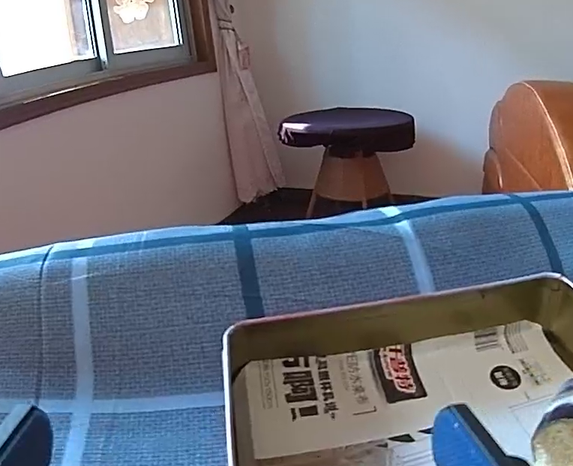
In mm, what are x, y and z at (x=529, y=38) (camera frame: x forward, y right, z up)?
(1911, 1222, 983)

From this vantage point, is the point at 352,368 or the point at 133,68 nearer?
the point at 352,368

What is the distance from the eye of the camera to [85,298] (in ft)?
0.85

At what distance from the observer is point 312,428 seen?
0.684 feet

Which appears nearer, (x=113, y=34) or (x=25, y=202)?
(x=25, y=202)

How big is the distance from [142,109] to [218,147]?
22.96 inches

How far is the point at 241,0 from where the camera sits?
228.7cm

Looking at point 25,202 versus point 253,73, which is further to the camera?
point 253,73

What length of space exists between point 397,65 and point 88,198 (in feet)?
5.34

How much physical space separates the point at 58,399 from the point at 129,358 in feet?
0.16

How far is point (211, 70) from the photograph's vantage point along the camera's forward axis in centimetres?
215.5

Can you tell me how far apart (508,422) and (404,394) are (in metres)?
0.06

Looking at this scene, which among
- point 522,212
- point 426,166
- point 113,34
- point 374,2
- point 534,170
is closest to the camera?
point 522,212

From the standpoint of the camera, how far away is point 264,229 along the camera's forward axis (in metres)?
0.30

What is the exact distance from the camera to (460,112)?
2192mm

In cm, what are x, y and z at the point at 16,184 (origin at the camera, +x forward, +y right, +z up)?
(119.2, -79.5, 16.0)

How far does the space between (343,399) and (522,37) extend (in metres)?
2.31

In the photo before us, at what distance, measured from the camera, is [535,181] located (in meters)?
1.22

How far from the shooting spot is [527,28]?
1.89 m

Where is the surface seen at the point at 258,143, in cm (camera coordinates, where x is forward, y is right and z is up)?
(235.6, -14.1, 46.4)

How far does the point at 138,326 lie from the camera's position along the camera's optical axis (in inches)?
10.05

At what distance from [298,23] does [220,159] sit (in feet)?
2.79

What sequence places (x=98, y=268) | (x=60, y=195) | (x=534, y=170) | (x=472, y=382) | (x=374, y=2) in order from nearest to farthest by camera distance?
1. (x=472, y=382)
2. (x=98, y=268)
3. (x=534, y=170)
4. (x=60, y=195)
5. (x=374, y=2)
